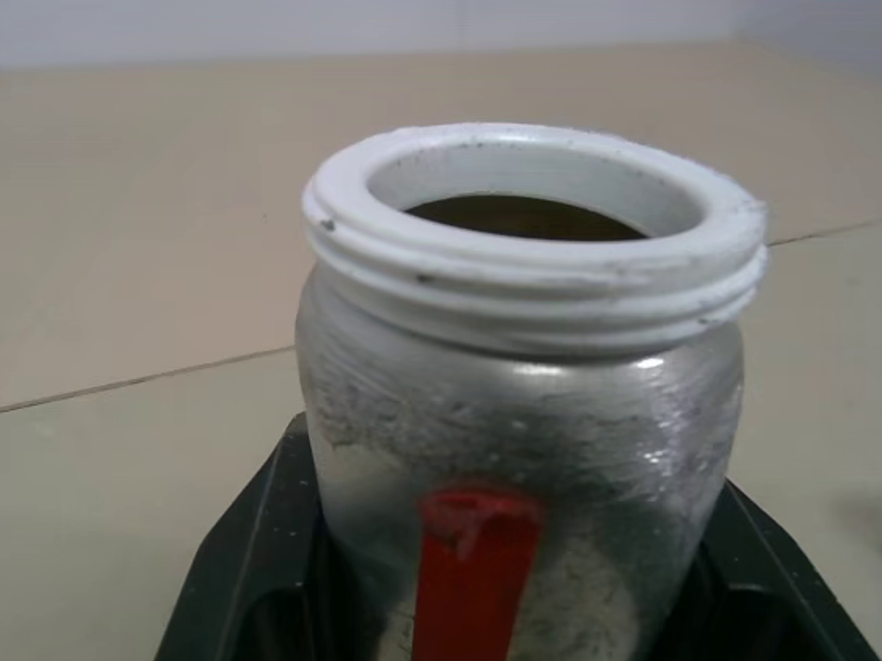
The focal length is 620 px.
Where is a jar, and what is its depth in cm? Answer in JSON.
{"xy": [522, 455], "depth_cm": 5.2}
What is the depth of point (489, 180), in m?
0.068
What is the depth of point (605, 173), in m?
0.065
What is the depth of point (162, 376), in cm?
19.9
